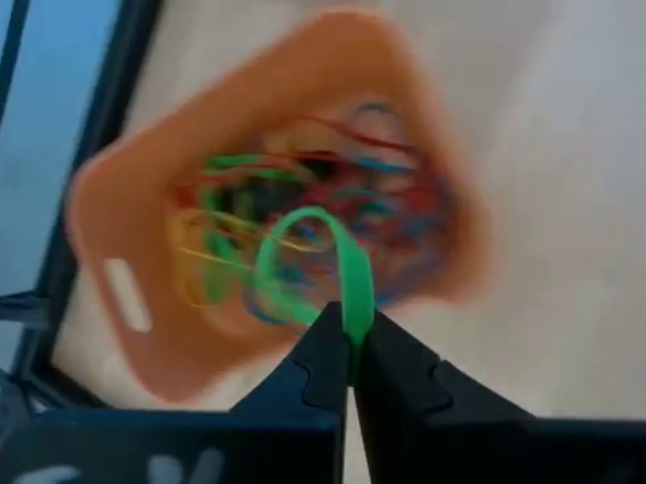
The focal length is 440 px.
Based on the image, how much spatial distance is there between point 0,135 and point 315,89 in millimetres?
1492

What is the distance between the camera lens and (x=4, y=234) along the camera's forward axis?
1335mm

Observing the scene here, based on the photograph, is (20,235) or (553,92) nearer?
(553,92)

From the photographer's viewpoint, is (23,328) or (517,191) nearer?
(517,191)

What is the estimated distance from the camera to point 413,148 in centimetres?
25.7

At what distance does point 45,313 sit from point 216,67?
226mm

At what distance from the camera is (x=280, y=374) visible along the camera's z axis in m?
0.07

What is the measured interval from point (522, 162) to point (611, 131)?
4.4cm

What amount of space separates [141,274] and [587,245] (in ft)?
0.85

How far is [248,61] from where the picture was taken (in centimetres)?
20.5

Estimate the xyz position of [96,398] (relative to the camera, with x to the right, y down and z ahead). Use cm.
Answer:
(-18.3, 12.6, 33.7)

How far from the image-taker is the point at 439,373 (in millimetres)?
69

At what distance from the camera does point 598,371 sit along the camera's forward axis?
0.24m

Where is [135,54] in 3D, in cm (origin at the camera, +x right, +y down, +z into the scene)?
(-13.3, -13.3, 30.0)

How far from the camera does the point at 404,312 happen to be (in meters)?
0.27

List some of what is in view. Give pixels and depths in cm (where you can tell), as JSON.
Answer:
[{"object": "orange bin", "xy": [133, 214], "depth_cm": 27.4}, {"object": "green rubber band", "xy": [327, 262]}]

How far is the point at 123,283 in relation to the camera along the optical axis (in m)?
0.26

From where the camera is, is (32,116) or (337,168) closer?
(337,168)
